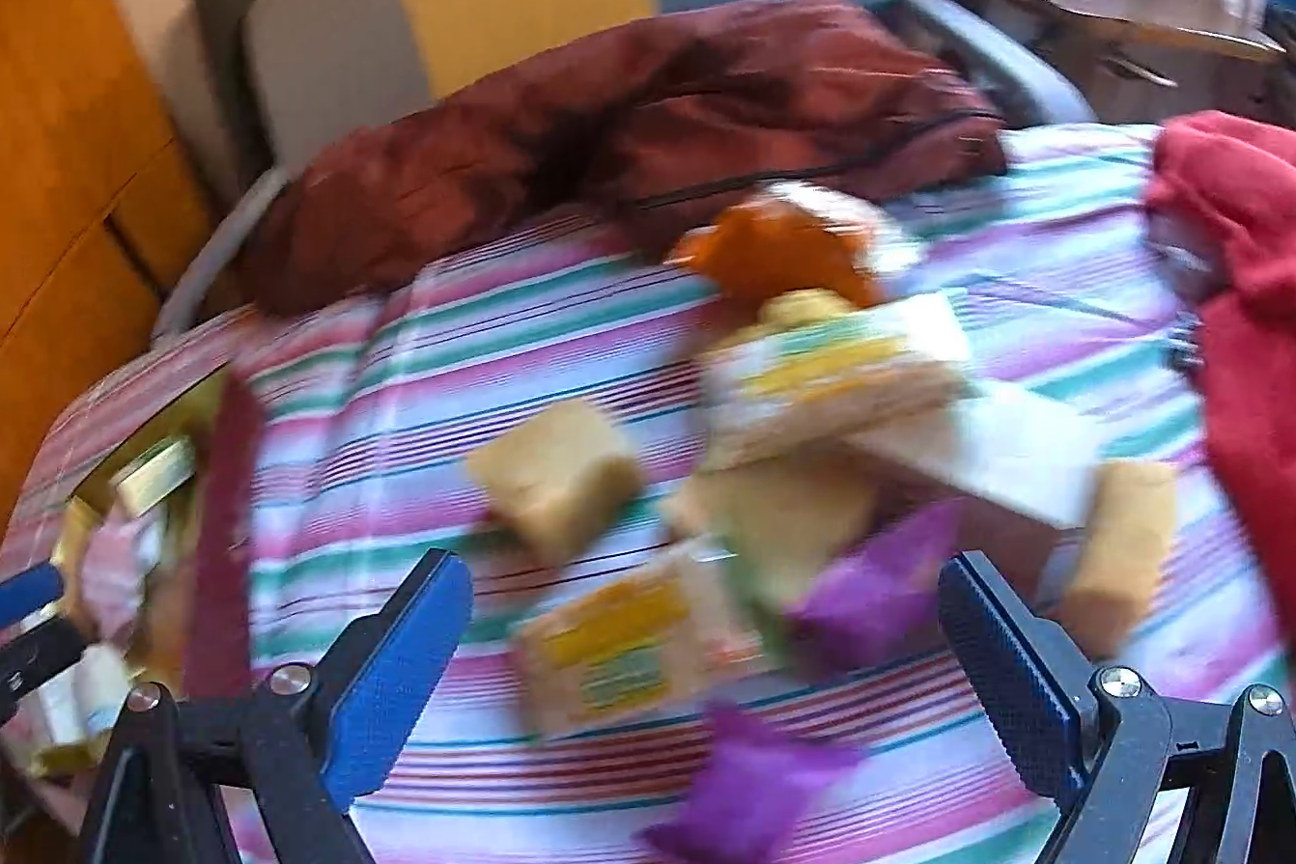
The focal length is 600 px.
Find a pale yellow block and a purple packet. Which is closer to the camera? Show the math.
Pale yellow block: pixel (557, 476), depth ≈ 23.4 cm
Purple packet: pixel (750, 804), depth ≈ 14.5 cm
Depths: 14.5 < 23.4
Closer to the camera: purple packet
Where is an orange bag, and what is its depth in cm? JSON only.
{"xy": [774, 249], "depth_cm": 28.5}
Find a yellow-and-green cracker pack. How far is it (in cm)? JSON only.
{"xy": [625, 650], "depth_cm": 17.8}
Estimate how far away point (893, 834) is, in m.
0.150
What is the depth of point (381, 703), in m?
0.071
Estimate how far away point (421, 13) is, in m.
0.727
